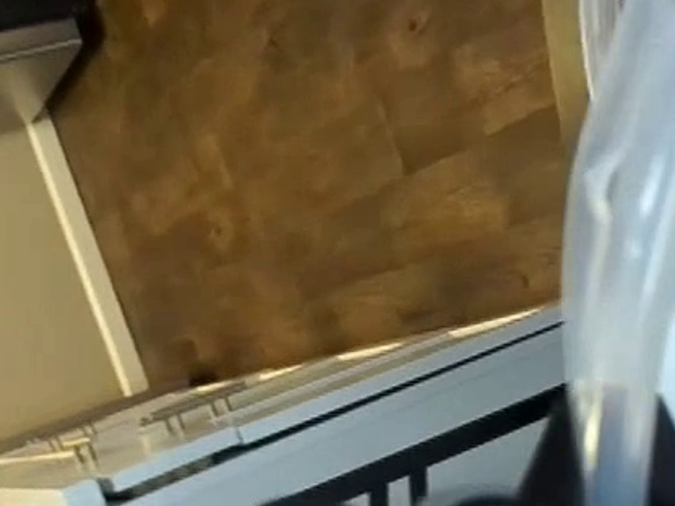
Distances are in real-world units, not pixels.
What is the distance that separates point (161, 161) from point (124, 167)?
259 mm

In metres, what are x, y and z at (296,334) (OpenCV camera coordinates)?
(-0.089, 0.181, 2.607)

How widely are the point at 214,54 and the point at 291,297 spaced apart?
0.535 metres

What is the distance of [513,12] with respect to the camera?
5.703 ft

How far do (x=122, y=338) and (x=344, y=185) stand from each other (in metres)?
1.374

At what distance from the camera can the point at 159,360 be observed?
11.023ft

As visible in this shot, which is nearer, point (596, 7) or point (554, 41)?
point (596, 7)

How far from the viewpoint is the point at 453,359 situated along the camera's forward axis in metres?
1.402

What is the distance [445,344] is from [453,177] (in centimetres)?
49.6

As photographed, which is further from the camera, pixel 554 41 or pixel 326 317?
pixel 326 317

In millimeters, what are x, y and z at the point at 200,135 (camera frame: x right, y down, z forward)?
(-306, -261, 2734)

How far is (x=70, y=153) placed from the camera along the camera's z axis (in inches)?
138.29

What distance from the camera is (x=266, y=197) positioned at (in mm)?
2538

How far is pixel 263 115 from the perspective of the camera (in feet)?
8.057

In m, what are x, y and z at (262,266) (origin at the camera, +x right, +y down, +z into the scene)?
(-0.166, 0.033, 2.659)

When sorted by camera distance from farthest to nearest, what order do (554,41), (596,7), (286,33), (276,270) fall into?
(276,270) → (286,33) → (554,41) → (596,7)

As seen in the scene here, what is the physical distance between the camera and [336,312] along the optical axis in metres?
2.422

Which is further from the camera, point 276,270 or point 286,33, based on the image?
point 276,270

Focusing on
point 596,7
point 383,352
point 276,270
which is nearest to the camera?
point 596,7

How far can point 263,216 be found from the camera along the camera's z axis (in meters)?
2.576

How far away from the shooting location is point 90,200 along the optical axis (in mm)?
3492

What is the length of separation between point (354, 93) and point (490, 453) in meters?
1.091

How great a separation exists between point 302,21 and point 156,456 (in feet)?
3.965
